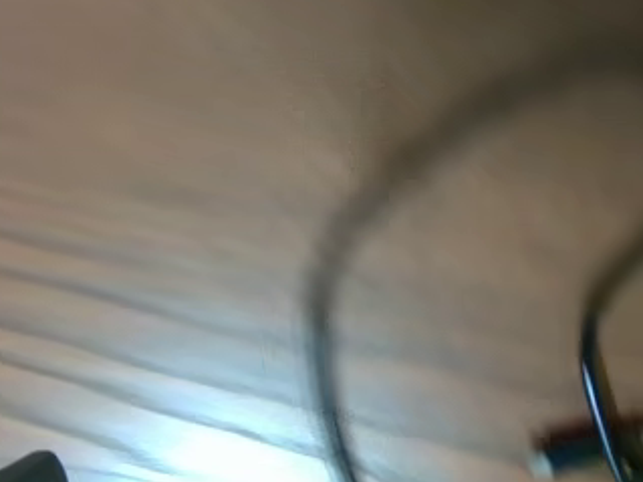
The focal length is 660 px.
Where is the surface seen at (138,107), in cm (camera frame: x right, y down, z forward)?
(-5.8, -4.2, 21.8)

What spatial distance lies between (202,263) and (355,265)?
0.165 ft

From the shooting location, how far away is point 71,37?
0.719 feet

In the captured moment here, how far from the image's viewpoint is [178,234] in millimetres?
219

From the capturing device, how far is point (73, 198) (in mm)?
222

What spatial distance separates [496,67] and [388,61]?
3.4 cm

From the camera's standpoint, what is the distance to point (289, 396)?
218 mm

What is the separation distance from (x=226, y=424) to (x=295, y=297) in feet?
0.162

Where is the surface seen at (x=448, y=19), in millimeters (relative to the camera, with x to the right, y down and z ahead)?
(40, -69, 206)

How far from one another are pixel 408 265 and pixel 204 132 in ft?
0.256

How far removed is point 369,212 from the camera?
0.696 ft

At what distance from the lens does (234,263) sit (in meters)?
0.218

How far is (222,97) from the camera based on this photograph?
0.215m

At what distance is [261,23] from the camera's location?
21.3 centimetres

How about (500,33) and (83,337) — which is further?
(83,337)

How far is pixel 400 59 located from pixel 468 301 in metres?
0.080

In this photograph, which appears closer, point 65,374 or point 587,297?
point 587,297

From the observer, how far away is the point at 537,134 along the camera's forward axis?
0.205m

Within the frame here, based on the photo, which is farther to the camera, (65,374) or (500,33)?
(65,374)

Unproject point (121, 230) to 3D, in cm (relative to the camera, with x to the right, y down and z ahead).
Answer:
(-6.4, -0.3, 22.1)

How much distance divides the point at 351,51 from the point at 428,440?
5.09 inches
